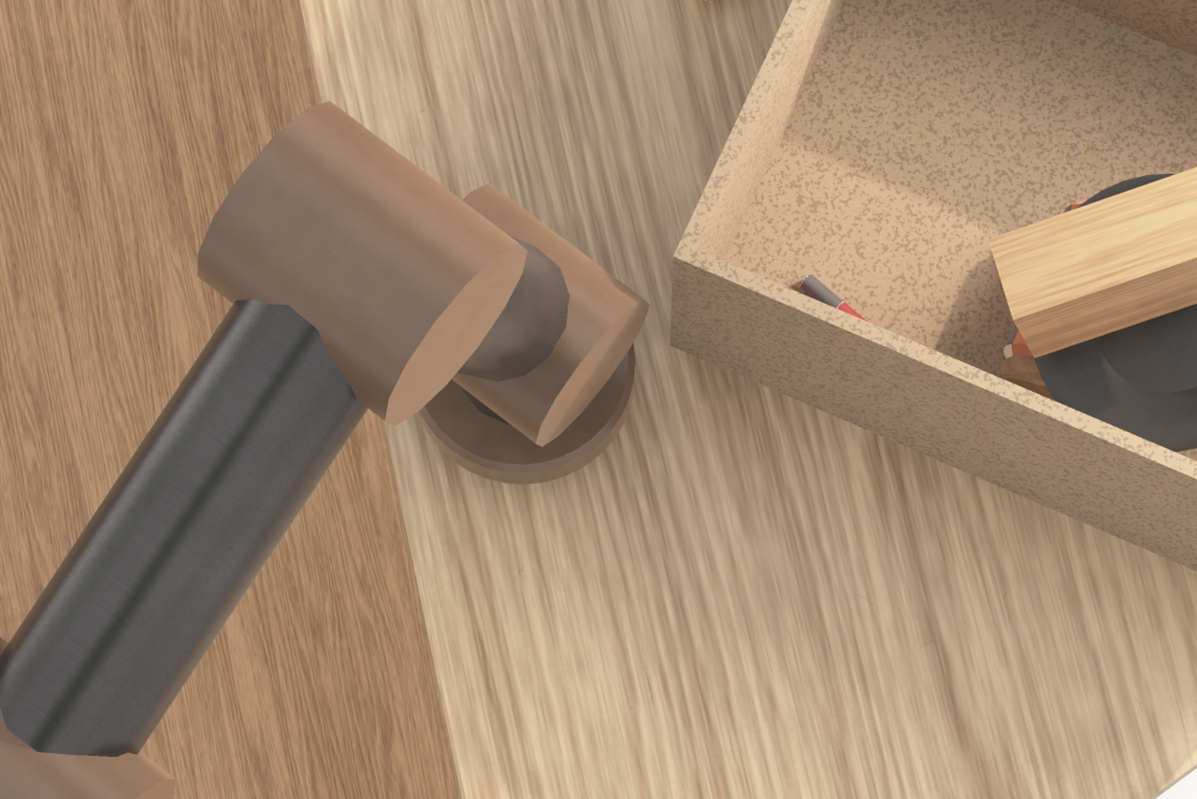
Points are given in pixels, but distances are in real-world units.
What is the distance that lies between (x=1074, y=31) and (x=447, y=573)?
0.496 m

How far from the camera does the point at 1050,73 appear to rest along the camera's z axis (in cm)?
188.5

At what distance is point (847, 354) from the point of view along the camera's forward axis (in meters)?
1.710

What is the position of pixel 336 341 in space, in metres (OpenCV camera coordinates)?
(-0.113, -0.025, 1.361)

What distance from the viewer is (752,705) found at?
1.791 meters

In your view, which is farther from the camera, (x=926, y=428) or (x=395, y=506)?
(x=395, y=506)

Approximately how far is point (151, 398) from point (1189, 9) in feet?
3.396

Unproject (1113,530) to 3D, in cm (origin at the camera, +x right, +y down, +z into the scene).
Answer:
(29.4, 7.5, 180.5)

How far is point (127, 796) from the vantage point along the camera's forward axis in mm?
1375

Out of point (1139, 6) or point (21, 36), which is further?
point (21, 36)

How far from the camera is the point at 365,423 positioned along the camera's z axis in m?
2.550

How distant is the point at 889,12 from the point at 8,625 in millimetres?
979

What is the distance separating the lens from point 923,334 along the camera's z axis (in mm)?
1844

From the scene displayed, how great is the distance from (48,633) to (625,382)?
507 millimetres

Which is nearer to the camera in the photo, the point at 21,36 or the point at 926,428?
the point at 926,428

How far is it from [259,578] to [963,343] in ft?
2.783

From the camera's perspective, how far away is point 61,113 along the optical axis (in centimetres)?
262.3

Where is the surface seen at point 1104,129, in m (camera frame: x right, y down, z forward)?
(0.300, -0.160, 1.876)

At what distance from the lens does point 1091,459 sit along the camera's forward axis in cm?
169.6

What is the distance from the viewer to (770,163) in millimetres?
1872

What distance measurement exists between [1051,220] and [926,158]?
0.635 ft
